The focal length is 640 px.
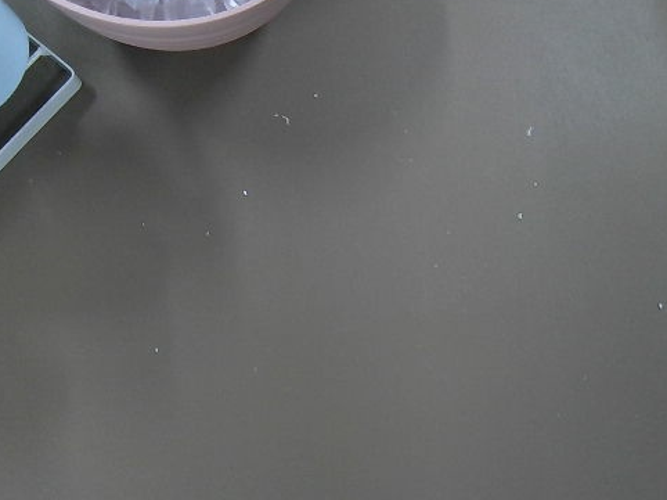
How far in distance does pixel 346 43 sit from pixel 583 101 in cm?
16.8

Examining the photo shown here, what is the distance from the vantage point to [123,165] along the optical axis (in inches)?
16.08

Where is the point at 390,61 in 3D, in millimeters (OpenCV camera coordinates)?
(39, -126, 434)

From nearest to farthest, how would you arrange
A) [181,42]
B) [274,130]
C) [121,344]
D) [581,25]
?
[181,42], [121,344], [274,130], [581,25]

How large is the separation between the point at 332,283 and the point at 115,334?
134mm

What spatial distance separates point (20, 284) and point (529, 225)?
32.0 cm

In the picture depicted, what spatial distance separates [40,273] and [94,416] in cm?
9.1

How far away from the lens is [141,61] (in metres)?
0.420

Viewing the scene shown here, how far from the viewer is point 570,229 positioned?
0.426 m

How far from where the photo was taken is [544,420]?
0.405 meters

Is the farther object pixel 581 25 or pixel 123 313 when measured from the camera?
pixel 581 25

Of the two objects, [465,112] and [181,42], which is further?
[465,112]

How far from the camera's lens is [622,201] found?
432 millimetres

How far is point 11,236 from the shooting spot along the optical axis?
39.7 cm

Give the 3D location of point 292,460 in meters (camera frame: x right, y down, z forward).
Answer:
(-0.025, 0.128, 0.389)

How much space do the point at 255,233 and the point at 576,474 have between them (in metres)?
0.256

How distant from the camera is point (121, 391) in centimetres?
38.7

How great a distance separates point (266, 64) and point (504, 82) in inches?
6.33

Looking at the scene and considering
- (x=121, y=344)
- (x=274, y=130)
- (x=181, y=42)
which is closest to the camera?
(x=181, y=42)

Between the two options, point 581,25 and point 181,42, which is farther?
point 581,25

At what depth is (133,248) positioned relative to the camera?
40.1 centimetres

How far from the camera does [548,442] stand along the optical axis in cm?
40.3

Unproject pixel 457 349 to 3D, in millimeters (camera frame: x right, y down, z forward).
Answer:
(79, 64, 407)
